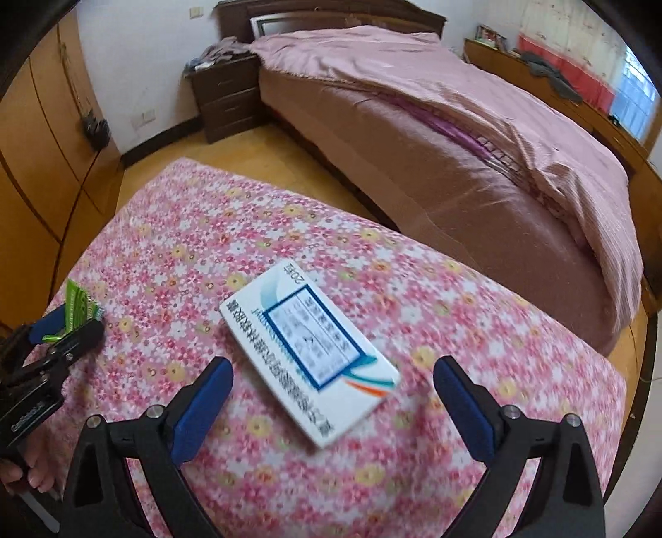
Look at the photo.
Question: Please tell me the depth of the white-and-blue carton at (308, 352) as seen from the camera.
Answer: 114 mm

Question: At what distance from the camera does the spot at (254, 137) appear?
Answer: 1288 mm

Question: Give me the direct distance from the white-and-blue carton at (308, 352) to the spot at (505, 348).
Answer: 123 mm

